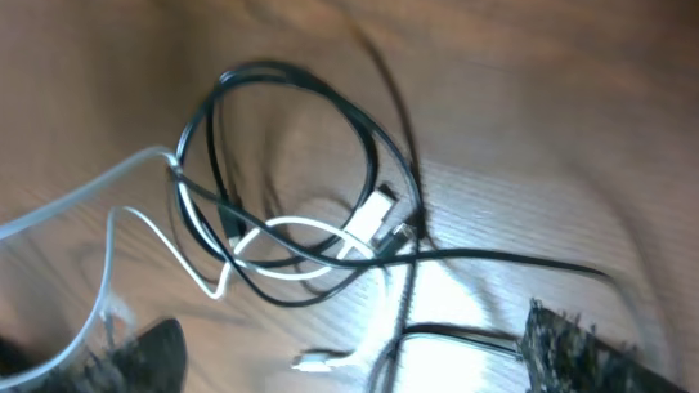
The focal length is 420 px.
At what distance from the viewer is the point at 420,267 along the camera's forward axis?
0.21m

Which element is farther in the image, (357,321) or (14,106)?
(14,106)

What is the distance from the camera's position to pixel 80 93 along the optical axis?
316mm

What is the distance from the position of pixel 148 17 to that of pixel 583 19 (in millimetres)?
248

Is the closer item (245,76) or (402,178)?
(402,178)

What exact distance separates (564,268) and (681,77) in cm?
8.2

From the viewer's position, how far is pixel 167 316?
0.31m

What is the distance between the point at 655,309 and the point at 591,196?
1.99 inches

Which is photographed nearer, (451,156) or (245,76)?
(451,156)

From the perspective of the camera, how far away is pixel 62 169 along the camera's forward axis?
34.7 cm

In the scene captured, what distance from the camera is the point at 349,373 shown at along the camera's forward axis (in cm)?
24.0

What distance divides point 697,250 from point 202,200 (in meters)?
0.26

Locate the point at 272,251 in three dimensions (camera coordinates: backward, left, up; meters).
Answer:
(-0.252, 0.047, -0.034)

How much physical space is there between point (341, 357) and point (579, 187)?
156 mm

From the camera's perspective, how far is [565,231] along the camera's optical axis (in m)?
0.17

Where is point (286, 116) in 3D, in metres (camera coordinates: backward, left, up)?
(-0.231, 0.035, 0.044)

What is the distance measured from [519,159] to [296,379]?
0.19 metres

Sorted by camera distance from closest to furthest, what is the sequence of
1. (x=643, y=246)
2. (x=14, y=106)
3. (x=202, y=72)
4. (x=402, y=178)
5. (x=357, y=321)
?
1. (x=643, y=246)
2. (x=402, y=178)
3. (x=357, y=321)
4. (x=202, y=72)
5. (x=14, y=106)

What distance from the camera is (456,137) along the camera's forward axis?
189mm

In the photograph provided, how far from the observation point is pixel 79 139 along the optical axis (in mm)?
328

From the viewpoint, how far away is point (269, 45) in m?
0.23

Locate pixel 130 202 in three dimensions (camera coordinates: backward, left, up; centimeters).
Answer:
(-31.1, 16.5, -0.5)

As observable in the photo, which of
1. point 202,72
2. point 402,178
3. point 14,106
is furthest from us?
point 14,106
